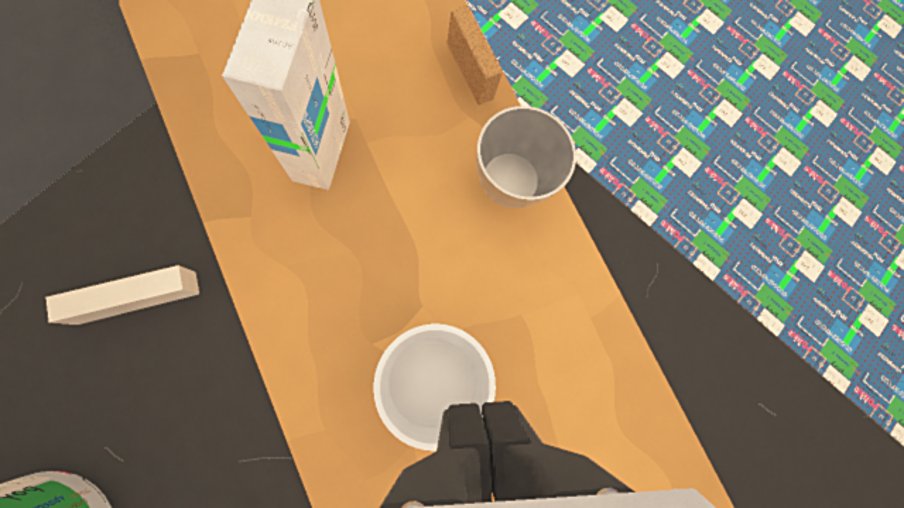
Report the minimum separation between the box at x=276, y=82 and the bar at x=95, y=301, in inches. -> ~3.1 in
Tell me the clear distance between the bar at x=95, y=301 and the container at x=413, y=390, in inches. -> ~4.5 in
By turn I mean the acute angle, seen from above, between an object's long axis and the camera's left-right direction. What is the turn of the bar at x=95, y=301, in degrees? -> ~16 deg
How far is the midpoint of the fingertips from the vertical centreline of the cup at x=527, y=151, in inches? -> ~5.5 in
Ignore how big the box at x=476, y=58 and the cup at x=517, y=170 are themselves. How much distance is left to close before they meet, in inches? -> ~1.2 in
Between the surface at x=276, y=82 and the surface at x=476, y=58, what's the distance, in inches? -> ~5.6 in
